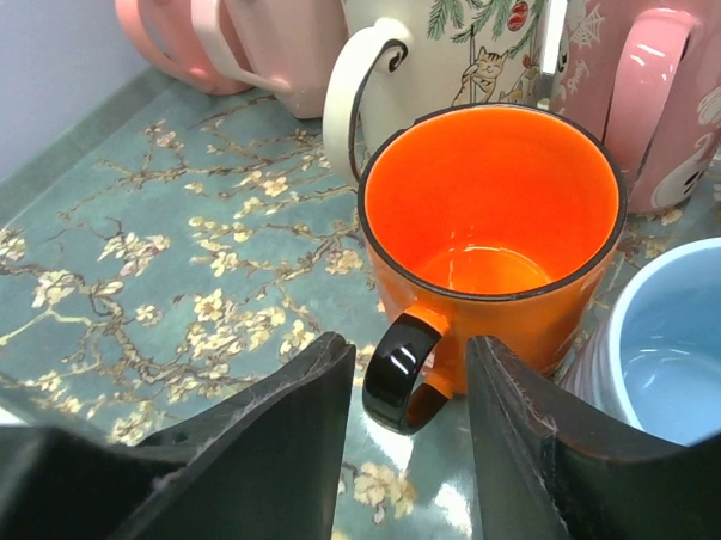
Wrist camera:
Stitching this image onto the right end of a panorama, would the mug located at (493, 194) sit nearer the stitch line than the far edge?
no
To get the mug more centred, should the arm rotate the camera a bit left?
no
